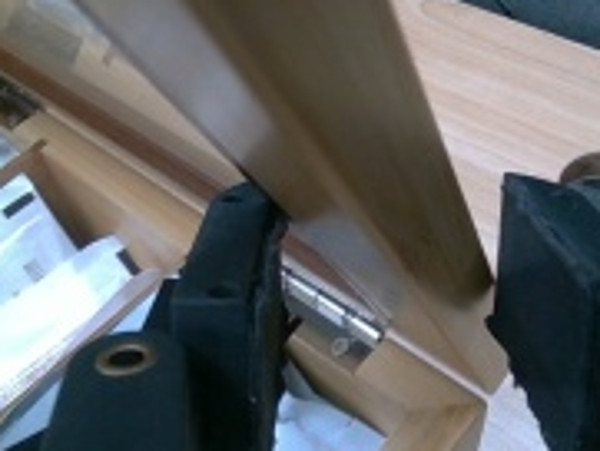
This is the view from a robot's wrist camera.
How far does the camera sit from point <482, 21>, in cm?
The depth is 36.5 centimeters.

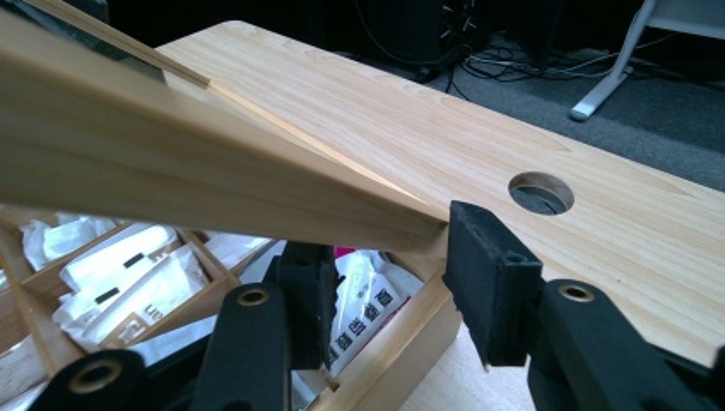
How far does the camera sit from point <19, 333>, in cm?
The depth is 17.8 centimeters.

